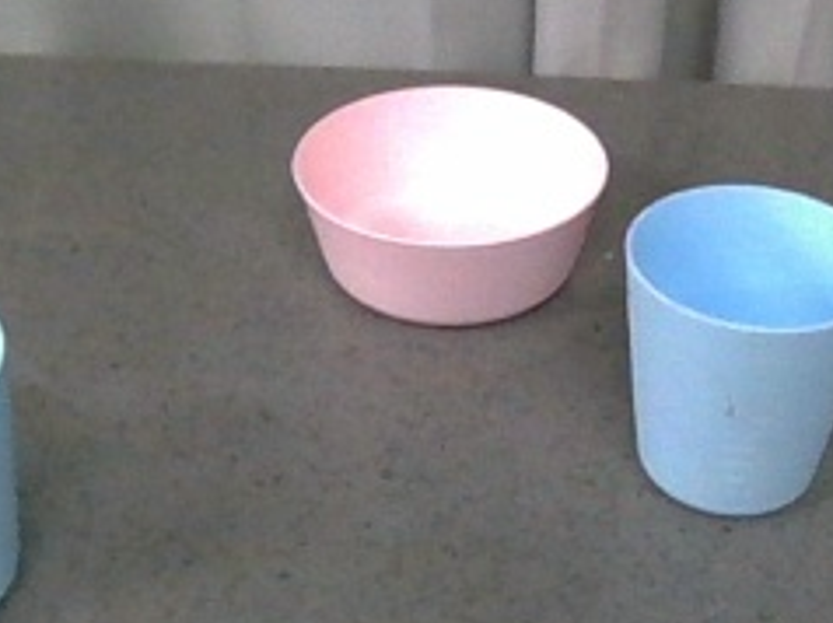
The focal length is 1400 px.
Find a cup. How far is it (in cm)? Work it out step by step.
Location: (754, 285)
Endpoints: (757, 187), (757, 512)
Span in pixels = 512 - 187 = 325 px
Real span ≈ 10.3 cm
Depth = focal length * real span / span in pixels = 1400 * 10.3 / 325 = 44.4 cm
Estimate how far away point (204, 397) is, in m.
0.492
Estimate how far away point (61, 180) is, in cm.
61.8
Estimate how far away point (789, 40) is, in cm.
67.2
